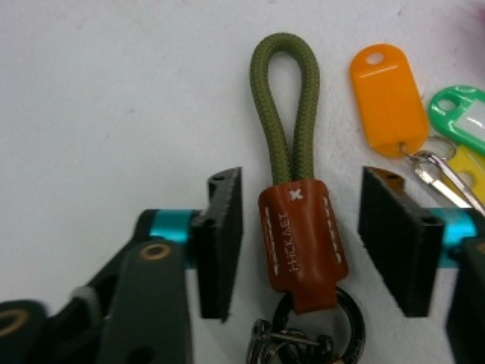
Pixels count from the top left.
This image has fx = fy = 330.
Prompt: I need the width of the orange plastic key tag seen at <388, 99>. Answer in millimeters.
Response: About 22 mm.

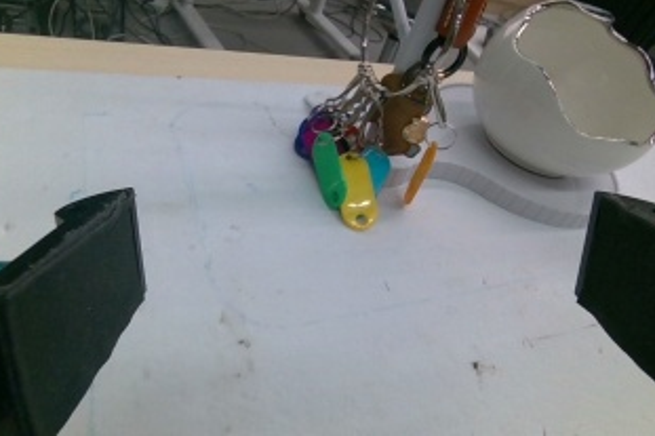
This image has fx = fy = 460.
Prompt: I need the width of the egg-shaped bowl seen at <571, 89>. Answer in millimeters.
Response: About 127 mm.

